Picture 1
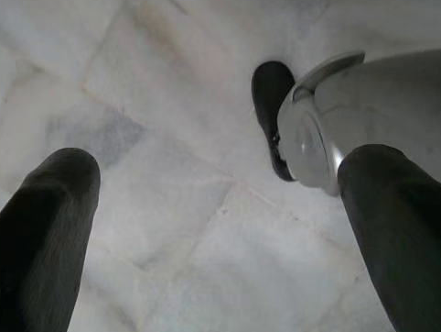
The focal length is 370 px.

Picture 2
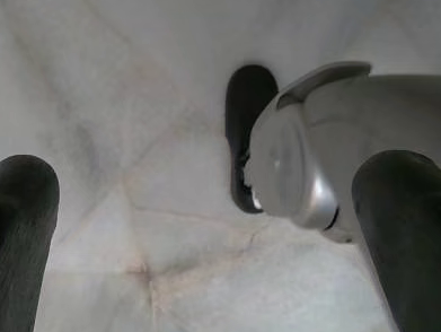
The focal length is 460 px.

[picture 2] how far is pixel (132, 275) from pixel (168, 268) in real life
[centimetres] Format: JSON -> {"result_cm": 5.1}
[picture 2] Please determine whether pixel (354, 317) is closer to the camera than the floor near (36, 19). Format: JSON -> {"result": false}
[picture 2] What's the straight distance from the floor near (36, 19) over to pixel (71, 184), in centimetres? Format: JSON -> {"result_cm": 21.3}
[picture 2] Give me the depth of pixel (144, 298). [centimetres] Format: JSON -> {"result_cm": 62.7}
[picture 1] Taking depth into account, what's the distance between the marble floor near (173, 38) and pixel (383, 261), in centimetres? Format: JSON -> {"result_cm": 54.3}
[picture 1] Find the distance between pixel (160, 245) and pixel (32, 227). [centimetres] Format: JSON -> {"result_cm": 60.8}
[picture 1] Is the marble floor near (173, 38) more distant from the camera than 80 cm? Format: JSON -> {"result": false}
